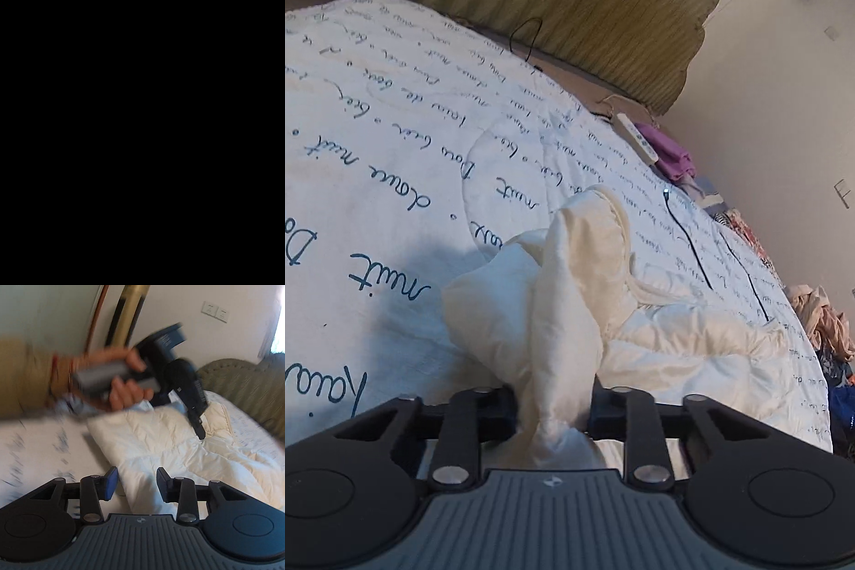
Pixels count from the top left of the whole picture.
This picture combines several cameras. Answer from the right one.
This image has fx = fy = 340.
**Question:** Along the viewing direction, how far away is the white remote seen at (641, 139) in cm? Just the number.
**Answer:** 92.6

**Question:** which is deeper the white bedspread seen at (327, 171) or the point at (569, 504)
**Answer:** white bedspread seen at (327, 171)

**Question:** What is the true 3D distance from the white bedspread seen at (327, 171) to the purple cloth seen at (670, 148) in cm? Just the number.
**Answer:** 103.9

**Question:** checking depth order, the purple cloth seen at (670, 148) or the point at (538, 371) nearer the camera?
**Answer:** point at (538, 371)

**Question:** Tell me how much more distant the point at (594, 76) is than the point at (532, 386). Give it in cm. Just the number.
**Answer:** 110.5

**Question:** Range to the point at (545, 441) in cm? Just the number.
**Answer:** 9.4

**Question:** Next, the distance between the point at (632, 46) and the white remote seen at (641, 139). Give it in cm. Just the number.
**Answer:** 59.6

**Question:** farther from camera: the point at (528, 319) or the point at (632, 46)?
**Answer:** point at (632, 46)

